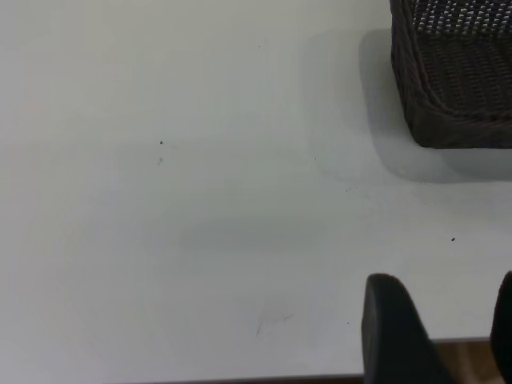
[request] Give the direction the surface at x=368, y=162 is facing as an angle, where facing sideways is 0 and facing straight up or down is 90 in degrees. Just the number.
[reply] 90
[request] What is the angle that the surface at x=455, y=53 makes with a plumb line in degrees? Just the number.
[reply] 88
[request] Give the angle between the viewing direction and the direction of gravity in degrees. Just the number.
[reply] 28
